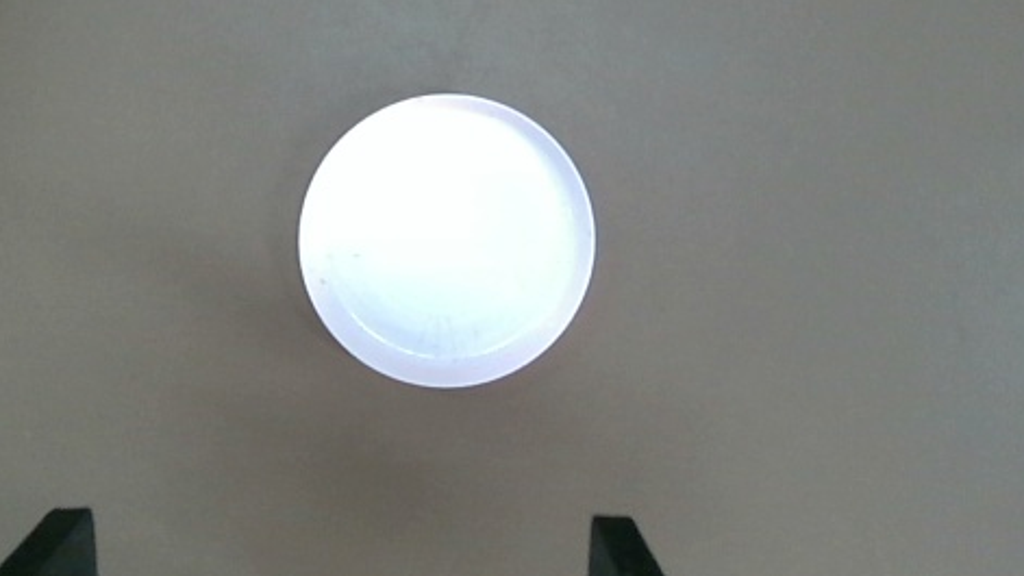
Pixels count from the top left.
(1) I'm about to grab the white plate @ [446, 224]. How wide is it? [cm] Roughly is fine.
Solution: 19 centimetres
